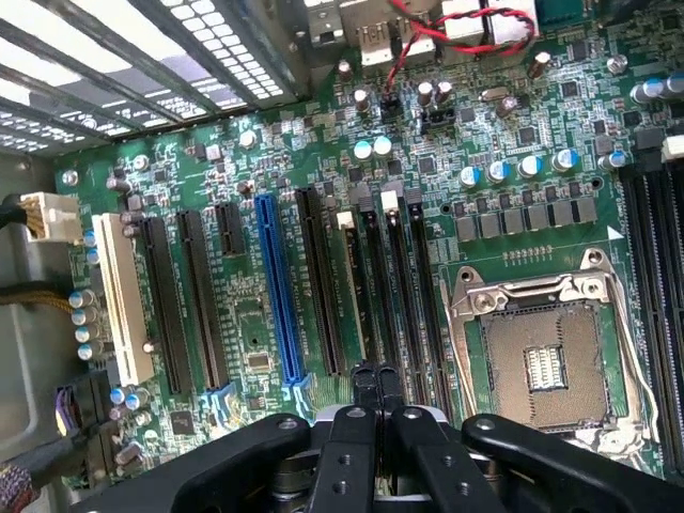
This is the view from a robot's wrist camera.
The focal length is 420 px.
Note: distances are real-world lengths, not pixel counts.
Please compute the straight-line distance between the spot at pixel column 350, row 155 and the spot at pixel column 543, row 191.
9.0 centimeters
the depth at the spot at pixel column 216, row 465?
8.4 centimeters
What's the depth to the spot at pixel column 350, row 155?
20.1 centimeters
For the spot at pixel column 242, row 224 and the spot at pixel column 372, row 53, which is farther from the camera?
The spot at pixel column 242, row 224
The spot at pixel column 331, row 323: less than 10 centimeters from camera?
Nope
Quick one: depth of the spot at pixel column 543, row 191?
18.9 centimeters
